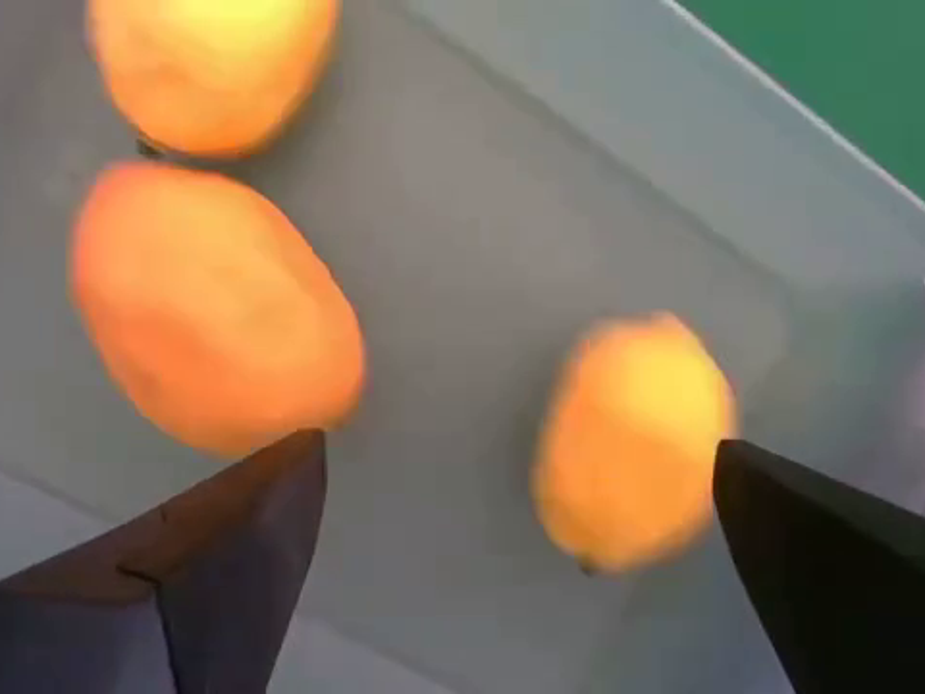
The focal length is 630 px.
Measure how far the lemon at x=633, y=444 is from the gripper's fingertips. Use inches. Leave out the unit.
2.1
